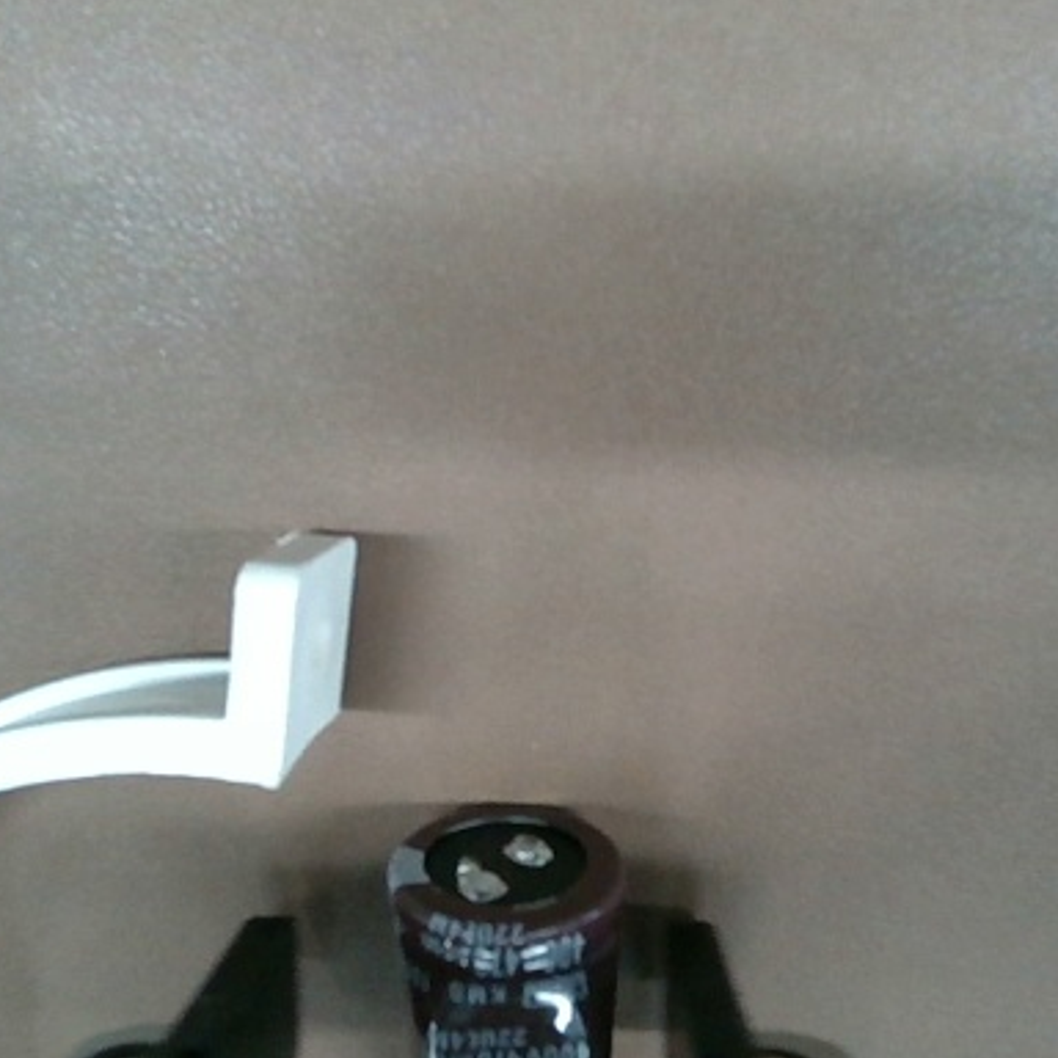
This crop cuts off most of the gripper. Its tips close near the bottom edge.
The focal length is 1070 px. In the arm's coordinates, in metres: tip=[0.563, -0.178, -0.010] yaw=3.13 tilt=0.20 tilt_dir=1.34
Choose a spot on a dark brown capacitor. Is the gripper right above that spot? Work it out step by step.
Dark brown capacitor: at (508, 996)
Going straight down, the gripper lands at: (476, 1010)
Gap right in the picture ~ 0.009 m
Gap up in the picture ~ 0.026 m
Picture right, in the arm's axes = (cos(yaw), sin(yaw)) = (cos(3.13), sin(3.13)) = (-1.000, 0.012)
Picture up, in the arm's axes = (-sin(yaw), cos(yaw)) = (-0.012, -1.000)
Move = gap right * picture right + gap up * picture up = 0.009 * (-1.000, 0.012) + 0.026 * (-0.012, -1.000) = (-0.009, -0.026) m
Goal = tip + move = (0.563, -0.178) + (-0.009, -0.026) = (0.554, -0.204) m
Distance to move = sqrt((-0.009)**2 + (-0.026)**2) = 0.028 m
Lined up (within 0.02 m)? 0.028 >= 0.02, so no
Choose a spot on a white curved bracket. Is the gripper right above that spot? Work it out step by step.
White curved bracket: at (12, 761)
Going straight down, the gripper lands at: (476, 1010)
Gap right in the picture ~ -0.050 m
Gap up in the picture ~ 0.054 m
Picture right, in the arm's axes = (cos(yaw), sin(yaw)) = (cos(3.13), sin(3.13)) = (-1.000, 0.012)
Picture up, in the arm's axes = (-sin(yaw), cos(yaw)) = (-0.012, -1.000)
Move = gap right * picture right + gap up * picture up = -0.050 * (-1.000, 0.012) + 0.054 * (-0.012, -1.000) = (0.049, -0.055) m
Goal = tip + move = (0.563, -0.178) + (0.049, -0.055) = (0.612, -0.233) m
Distance to move = sqrt(0.049**2 + (-0.055)**2) = 0.074 m
Lined up (within 0.02 m)? 0.074 >= 0.02, so no
